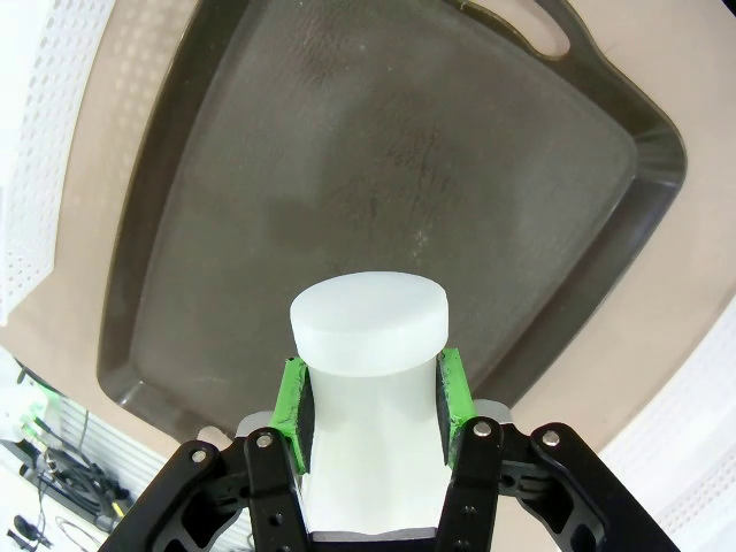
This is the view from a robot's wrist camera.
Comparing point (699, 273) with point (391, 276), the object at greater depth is point (699, 273).
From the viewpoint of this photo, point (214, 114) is 219 millimeters away.
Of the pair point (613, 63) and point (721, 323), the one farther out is point (721, 323).
